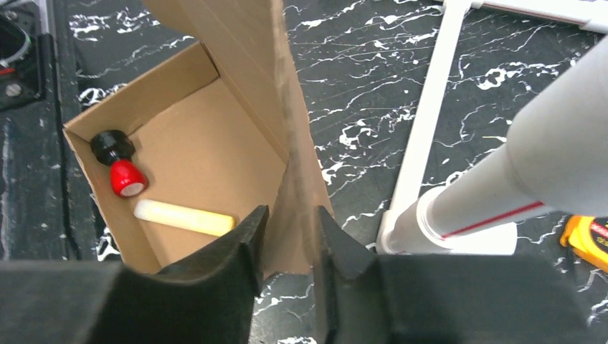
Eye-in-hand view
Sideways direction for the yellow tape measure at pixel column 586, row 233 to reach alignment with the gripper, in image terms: left.
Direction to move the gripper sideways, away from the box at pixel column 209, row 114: right.
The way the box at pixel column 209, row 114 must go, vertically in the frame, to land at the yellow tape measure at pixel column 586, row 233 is down.
